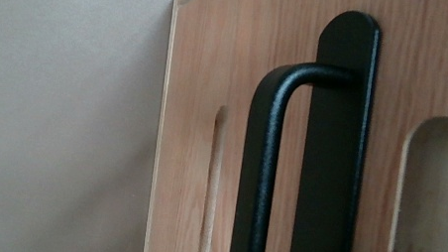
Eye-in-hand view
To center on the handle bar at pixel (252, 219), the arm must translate right.
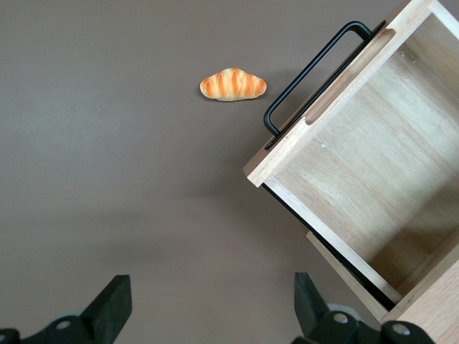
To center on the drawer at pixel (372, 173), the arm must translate right.
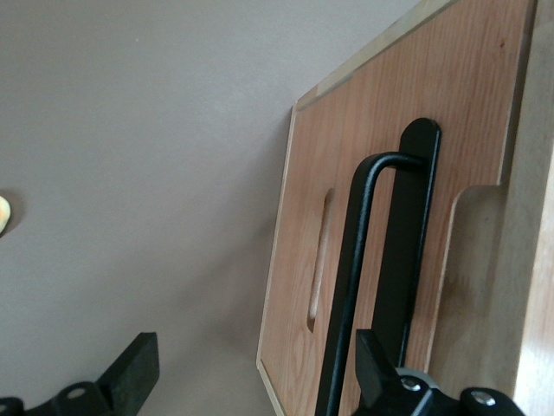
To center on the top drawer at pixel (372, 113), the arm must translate right.
